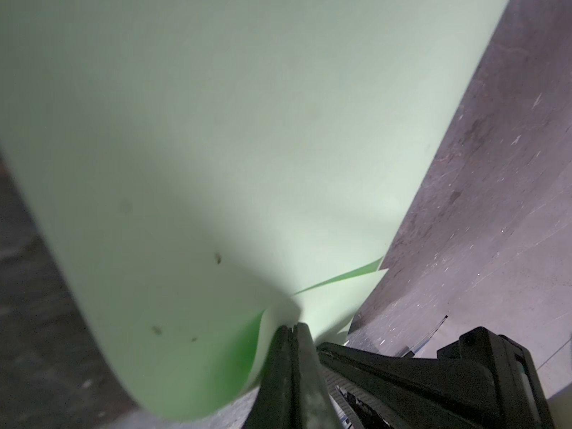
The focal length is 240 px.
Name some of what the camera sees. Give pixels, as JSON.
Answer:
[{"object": "paper", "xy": [210, 129]}]

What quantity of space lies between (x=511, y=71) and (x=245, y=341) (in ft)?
0.464

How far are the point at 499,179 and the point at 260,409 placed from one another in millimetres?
218

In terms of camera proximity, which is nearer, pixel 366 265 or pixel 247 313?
pixel 247 313

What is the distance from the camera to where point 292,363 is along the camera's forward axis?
8.0cm

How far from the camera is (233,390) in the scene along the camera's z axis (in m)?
0.099

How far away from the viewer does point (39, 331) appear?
4.3cm

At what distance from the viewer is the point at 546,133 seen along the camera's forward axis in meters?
0.188

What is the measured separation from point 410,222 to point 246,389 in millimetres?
102

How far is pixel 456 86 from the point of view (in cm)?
7.1

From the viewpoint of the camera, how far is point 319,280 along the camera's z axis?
0.091 meters

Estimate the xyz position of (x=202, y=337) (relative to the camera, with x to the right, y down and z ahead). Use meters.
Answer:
(-0.023, 0.032, 0.069)

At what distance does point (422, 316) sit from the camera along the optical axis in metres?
0.332

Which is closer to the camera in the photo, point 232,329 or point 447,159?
point 232,329

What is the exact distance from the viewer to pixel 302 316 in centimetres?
9.9

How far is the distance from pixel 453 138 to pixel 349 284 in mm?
71

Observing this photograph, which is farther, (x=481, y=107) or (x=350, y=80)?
(x=481, y=107)

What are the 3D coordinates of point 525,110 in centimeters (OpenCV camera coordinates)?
(13.4, -5.4, 12.8)
